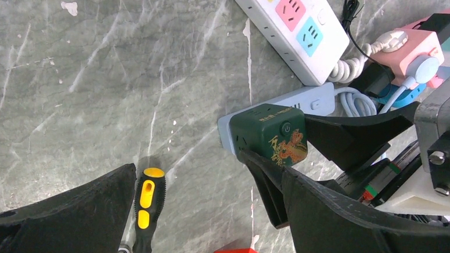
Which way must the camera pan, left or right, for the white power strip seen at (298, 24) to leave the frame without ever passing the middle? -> Left.
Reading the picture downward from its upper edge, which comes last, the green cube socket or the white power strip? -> The green cube socket.
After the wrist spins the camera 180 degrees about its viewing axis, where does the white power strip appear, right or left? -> Left.
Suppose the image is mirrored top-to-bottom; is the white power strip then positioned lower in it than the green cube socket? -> Yes.
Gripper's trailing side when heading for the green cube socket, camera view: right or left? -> Left.
